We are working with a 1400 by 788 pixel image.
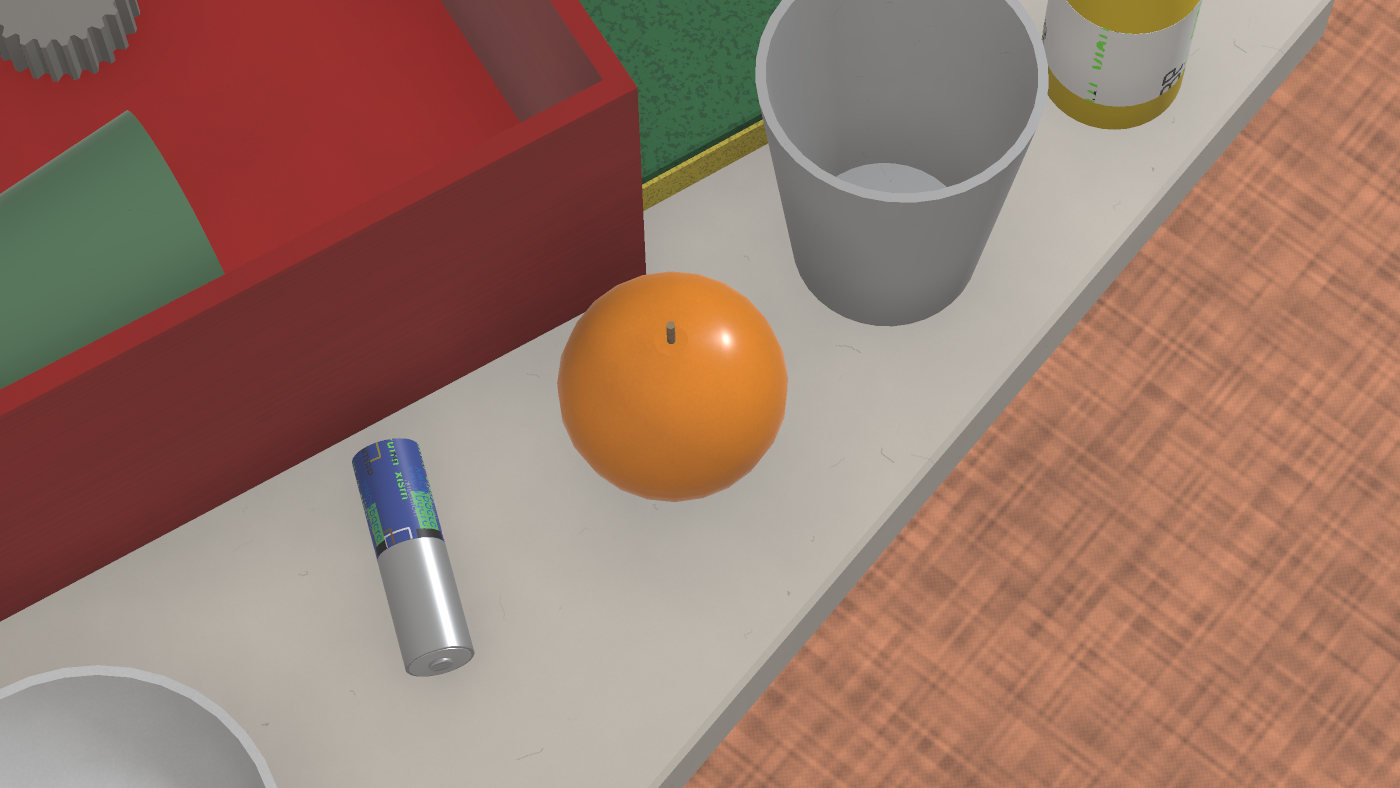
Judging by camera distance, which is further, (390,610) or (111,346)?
(390,610)

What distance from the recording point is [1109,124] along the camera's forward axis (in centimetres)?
105.8

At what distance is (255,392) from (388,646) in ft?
0.293

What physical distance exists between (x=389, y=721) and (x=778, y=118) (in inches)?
8.38

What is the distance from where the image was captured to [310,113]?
106.2 centimetres

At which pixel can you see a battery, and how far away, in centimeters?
(412,557), 97.8 centimeters

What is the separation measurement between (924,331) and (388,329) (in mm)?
173

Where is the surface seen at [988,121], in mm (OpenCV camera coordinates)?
(88, -83, 1002)

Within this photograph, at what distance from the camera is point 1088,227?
1.046m

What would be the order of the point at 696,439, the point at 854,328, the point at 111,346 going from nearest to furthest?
1. the point at 111,346
2. the point at 696,439
3. the point at 854,328

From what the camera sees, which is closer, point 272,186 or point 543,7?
point 543,7

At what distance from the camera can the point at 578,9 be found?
0.941 metres

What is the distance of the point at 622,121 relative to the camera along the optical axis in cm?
94.2

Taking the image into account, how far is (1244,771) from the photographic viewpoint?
1.655 meters

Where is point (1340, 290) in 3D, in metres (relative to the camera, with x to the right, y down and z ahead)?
(0.343, -0.055, 1.768)

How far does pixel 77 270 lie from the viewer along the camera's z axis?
96.1cm

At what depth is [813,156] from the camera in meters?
1.030

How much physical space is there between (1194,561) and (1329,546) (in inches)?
2.79
